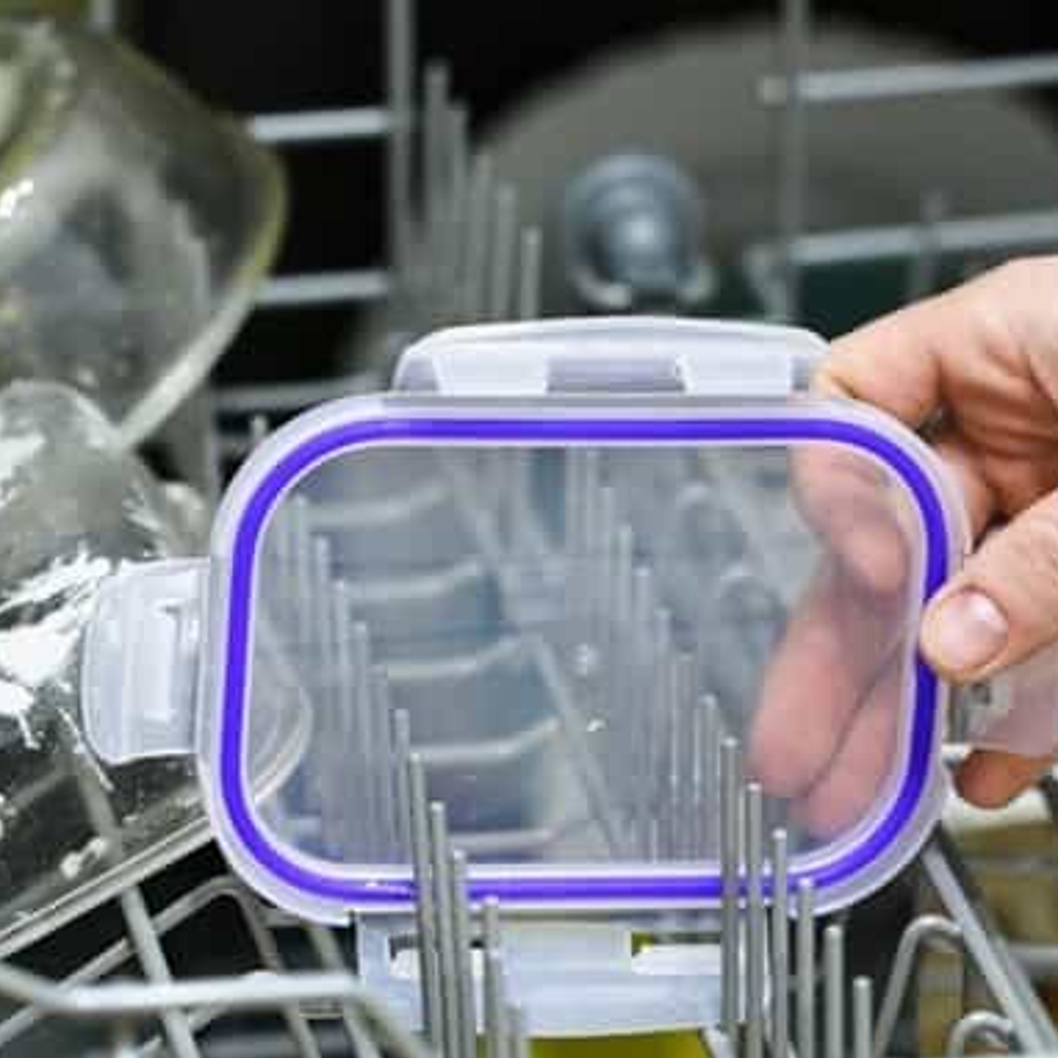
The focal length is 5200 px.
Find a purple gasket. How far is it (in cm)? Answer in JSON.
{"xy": [558, 433], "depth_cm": 95.7}
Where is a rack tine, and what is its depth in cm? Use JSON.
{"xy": [729, 887], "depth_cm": 96.9}
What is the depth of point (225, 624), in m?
0.96
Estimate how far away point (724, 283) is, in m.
1.35
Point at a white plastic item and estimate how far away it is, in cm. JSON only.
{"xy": [566, 627], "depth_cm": 112.0}
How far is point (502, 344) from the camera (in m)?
0.96
